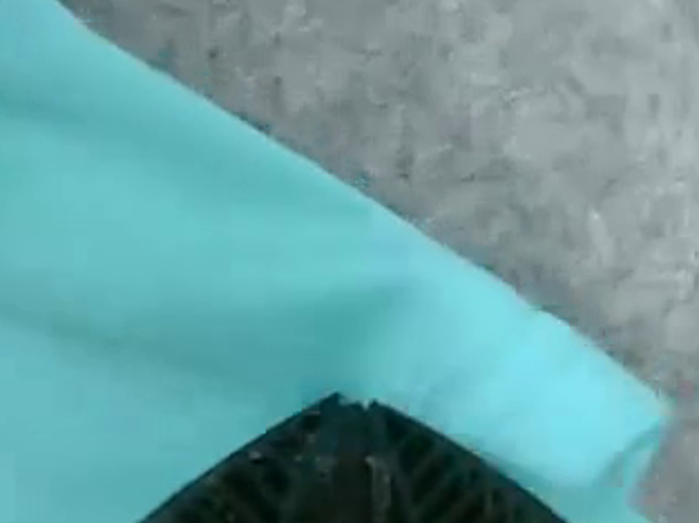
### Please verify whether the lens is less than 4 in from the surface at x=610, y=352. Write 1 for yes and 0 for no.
0

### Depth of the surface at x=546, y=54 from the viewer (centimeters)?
14 cm

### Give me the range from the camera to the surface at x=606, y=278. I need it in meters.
0.15 m

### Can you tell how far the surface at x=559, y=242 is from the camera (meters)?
0.14 m

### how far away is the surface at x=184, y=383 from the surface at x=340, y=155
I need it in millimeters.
37 mm

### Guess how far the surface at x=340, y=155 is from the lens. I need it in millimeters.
141 mm

